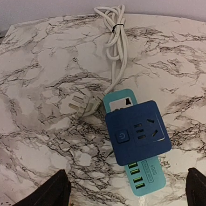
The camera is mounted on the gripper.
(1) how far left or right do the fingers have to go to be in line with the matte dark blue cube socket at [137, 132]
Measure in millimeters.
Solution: 10 millimeters right
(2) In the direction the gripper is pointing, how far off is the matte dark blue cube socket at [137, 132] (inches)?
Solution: 2.6 inches
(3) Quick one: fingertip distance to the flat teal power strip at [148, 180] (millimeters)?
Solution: 121 millimeters
